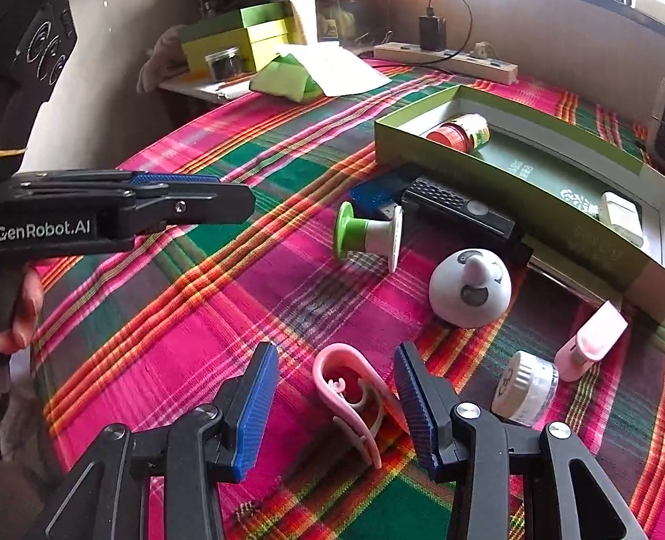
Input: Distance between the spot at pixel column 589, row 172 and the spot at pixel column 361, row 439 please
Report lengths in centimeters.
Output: 29.2 cm
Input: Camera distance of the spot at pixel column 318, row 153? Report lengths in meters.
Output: 0.259 m
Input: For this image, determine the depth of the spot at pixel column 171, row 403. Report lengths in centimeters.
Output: 12.8 cm
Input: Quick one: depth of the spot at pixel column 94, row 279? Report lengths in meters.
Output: 0.189 m
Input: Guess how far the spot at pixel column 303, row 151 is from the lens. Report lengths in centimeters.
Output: 26.4 cm
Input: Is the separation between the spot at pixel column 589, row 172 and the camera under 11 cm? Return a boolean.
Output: false
